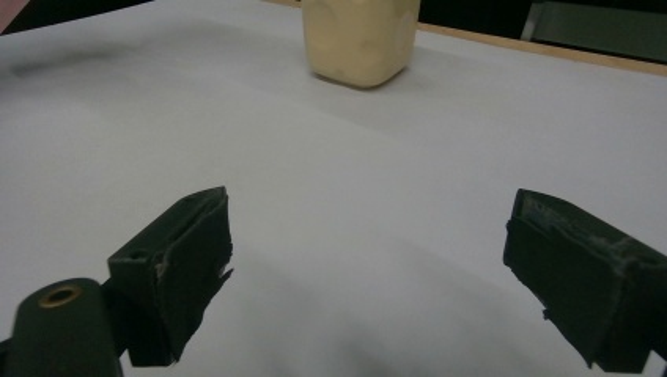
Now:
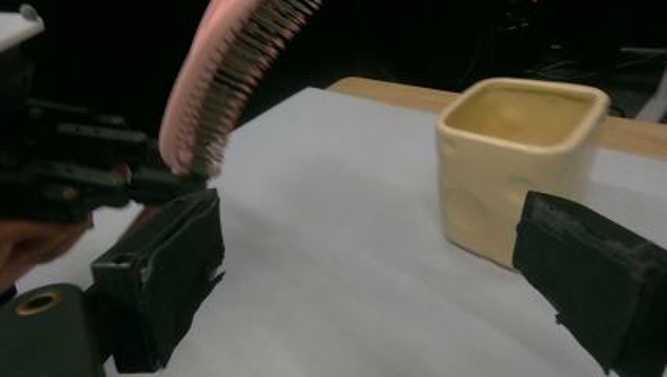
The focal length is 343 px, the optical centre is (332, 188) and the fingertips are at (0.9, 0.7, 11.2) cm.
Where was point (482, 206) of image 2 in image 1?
[334, 17]
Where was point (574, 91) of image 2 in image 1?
out of view
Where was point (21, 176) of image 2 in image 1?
out of view
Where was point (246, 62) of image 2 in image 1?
out of view
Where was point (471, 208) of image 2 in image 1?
[326, 22]
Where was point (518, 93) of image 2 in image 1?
out of view
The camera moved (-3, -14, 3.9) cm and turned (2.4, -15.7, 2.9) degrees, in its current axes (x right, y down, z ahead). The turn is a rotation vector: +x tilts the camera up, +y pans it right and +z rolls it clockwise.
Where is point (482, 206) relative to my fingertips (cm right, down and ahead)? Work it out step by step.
In image 1: (334, 17)
Lens distortion: small
Without the rotation = (334, 17) rotated by (-2.4, 15.7, -2.9) degrees = (421, 27)
Shift in y = 27 - 206 = -179 px
Pixels from centre = 27 - 188 = -161 px
Depth = (focal length * move down - pixels from centre * move ahead) / shift = (343 * (-14) - (-161) * 3.9) / (-179) = (-4802 - (-627.9)) / (-179) = -4174.1 / (-179) = 23.3 cm
Right of the camera = (x - centre x) * depth / focal length = (482 - 332) * 23.3 / 343 = 10.2 cm
Down from the camera = (y - centre y) * depth / focal length = (206 - 188) * 23.3 / 343 = 1.2 cm
Offset = (right, down, depth) - fingertips = (10.2, 1.2, 23.3) - (0.9, 0.7, 11.2) = (9.3, 0.5, 12.1) cm
Would the fingertips close on that exact spot? no
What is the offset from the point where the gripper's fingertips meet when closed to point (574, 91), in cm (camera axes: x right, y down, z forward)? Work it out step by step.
In image 1: out of view, so can't triangulate
Depth by eye: about 22.0 cm
Right of the camera: about 15.7 cm
Down from the camera: about -6.2 cm
Offset = (right, down, depth) - fingertips = (15.7, -6.2, 22.0) - (0.9, 0.7, 11.2) = (14.8, -6.9, 10.8) cm
Would the fingertips close on that exact spot? no
